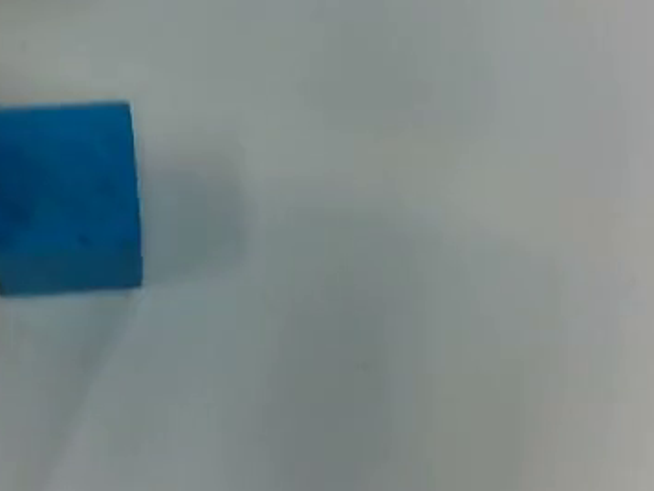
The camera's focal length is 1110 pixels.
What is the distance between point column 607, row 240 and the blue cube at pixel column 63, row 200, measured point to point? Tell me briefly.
0.199 meters
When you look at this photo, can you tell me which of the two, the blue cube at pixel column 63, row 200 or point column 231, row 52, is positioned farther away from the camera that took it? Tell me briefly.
Point column 231, row 52, by depth.
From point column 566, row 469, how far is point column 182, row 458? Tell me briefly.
Looks like 0.131 meters.
